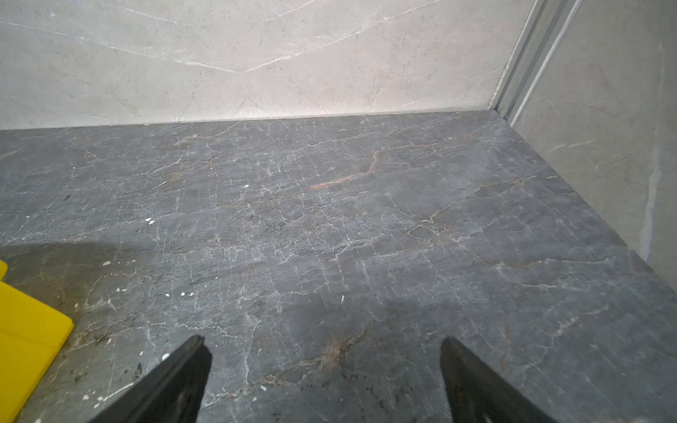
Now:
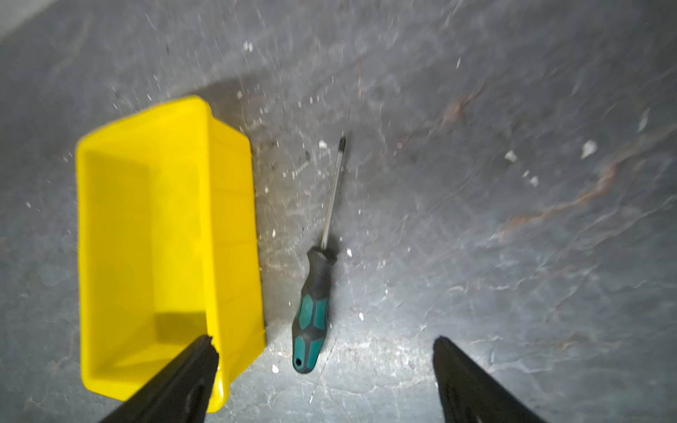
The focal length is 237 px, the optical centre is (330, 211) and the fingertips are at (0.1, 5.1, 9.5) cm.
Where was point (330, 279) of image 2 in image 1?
out of view
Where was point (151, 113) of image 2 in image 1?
out of view
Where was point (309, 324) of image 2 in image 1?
out of view
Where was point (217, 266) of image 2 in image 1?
out of view
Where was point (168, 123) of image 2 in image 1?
out of view
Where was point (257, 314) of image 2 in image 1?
out of view
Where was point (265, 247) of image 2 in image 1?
out of view
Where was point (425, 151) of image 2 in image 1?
[293, 406]
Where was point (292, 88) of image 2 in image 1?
[169, 273]
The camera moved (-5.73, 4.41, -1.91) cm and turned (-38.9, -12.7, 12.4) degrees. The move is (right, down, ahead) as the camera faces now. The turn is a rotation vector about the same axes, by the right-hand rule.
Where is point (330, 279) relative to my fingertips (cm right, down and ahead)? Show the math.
Match in image 1: out of view, so can't triangulate
Estimated depth ≈ 23.8 cm
Right of the camera ≈ 0.0 cm
Down from the camera ≈ 6.3 cm
From the fingertips = (right, down, depth) - fingertips = (0.0, 6.3, 23.8) - (0.1, 5.1, 9.5) = (-0.1, 1.2, 14.3) cm
Would the fingertips close on that exact spot? no
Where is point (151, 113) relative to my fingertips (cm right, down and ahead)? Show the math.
Match in image 1: out of view, so can't triangulate
Estimated depth ≈ 22.1 cm
Right of the camera ≈ -16.7 cm
Down from the camera ≈ -8.5 cm
From the fingertips = (right, down, depth) - fingertips = (-16.7, -8.5, 22.1) - (0.1, 5.1, 9.5) = (-16.8, -13.6, 12.6) cm
Would the fingertips close on that exact spot? no
